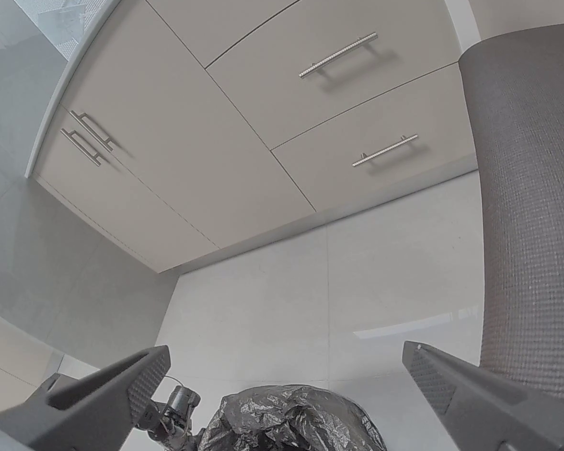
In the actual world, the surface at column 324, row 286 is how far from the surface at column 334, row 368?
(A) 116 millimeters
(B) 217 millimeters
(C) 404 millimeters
B
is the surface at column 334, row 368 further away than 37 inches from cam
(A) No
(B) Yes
A
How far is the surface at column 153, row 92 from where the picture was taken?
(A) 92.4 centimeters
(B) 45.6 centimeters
B
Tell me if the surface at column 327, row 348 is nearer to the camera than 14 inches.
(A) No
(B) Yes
A
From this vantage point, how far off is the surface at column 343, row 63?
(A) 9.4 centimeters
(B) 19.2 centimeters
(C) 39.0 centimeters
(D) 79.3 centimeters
C
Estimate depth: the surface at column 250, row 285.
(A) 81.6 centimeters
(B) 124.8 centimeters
A
